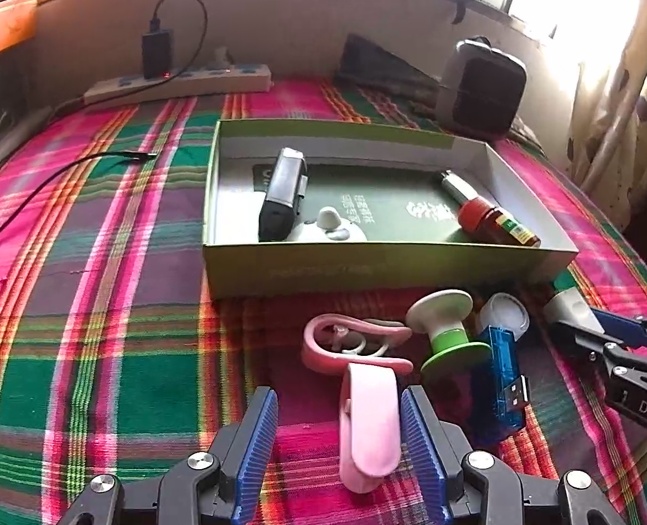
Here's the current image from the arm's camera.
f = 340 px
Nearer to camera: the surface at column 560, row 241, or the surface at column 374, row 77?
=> The surface at column 560, row 241.
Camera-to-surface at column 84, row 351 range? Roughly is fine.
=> 13 cm.
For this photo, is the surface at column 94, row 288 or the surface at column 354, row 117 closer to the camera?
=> The surface at column 94, row 288.
